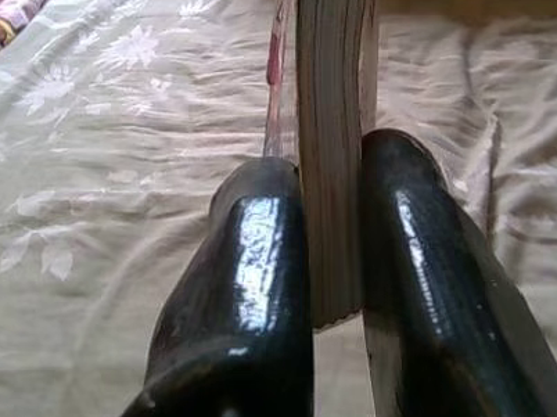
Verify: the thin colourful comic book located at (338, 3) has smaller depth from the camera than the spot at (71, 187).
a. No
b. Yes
b. Yes
